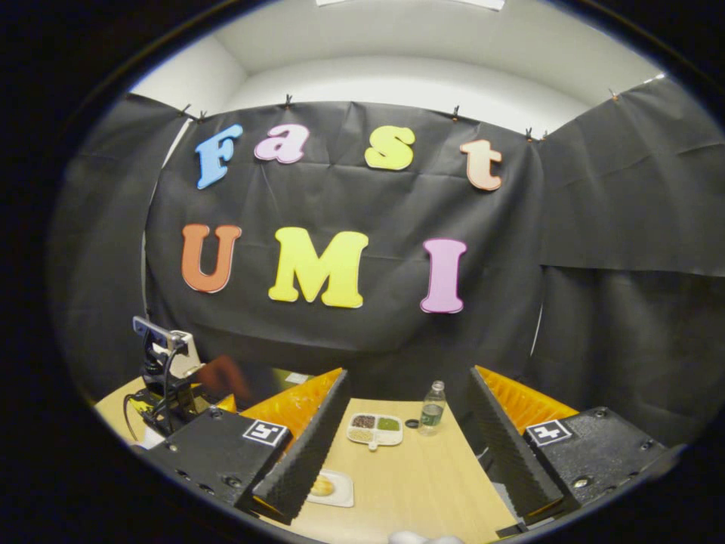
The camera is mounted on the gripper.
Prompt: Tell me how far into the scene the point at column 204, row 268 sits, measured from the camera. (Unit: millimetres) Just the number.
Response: 858

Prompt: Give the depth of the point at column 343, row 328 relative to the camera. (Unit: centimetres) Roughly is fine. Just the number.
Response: 85

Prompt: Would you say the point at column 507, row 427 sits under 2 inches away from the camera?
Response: No.

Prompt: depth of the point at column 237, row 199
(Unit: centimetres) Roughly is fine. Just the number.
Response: 87

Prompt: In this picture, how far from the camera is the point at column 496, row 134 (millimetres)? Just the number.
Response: 902

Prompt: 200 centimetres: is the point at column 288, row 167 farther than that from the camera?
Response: No.

